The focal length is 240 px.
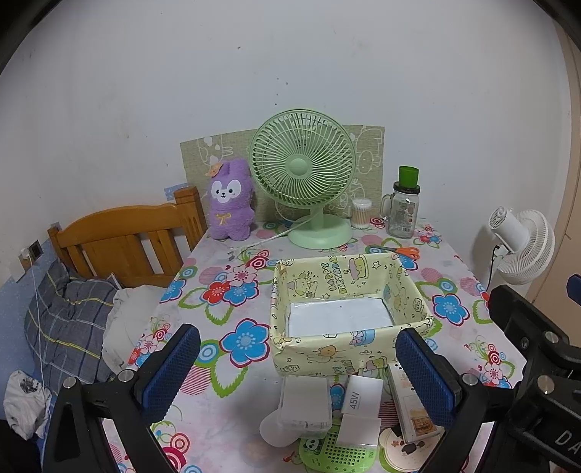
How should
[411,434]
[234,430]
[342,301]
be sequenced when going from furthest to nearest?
[342,301] > [234,430] > [411,434]

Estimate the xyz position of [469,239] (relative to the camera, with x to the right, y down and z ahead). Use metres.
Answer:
(0.699, -0.007, 0.726)

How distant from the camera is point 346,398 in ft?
0.738

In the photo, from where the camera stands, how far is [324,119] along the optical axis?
0.397m

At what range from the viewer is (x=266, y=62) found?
0.508m

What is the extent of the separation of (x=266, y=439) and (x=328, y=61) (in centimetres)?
78.0

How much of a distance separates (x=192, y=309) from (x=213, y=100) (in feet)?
1.803

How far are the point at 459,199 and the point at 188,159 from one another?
90.3 centimetres

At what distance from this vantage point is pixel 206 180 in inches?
26.73

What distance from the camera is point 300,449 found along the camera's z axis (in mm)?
184

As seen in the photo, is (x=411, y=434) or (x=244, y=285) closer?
(x=411, y=434)

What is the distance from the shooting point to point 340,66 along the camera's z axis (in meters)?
0.506

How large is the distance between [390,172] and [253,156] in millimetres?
416

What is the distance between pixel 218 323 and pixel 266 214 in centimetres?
41.1

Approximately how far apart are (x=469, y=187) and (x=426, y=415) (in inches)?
29.84

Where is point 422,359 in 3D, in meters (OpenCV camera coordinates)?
(0.054, 0.049, 0.075)

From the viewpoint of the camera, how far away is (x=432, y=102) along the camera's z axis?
1.716 feet

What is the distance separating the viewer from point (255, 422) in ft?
0.738

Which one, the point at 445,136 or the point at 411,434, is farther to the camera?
the point at 445,136

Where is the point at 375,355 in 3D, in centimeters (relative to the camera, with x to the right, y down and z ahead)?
(10.5, 14.5, 24.9)

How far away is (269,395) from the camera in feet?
0.854

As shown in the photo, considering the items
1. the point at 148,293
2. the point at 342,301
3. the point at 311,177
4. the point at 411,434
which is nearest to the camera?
the point at 411,434
